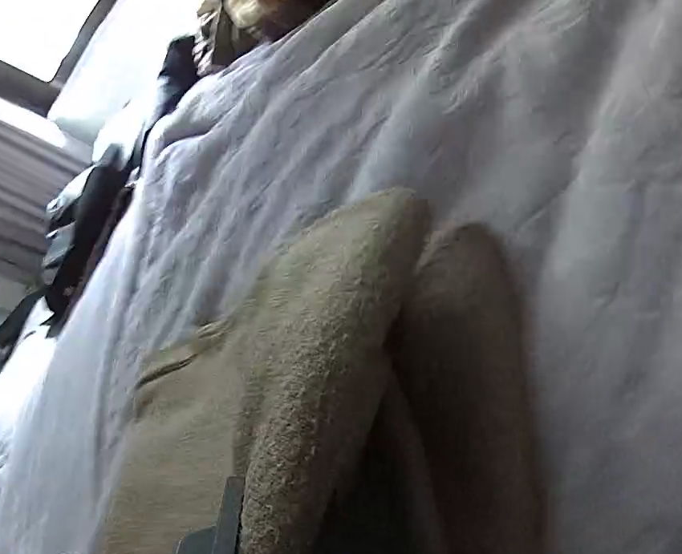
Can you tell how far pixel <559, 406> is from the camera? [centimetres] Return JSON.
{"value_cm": 11.9}
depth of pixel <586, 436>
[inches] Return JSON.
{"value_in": 4.2}
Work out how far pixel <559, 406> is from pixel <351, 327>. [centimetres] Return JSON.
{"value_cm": 6.2}
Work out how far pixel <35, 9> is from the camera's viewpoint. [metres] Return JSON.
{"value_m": 1.537}
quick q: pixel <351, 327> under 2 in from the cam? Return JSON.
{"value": false}
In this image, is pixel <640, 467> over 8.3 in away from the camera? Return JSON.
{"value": false}
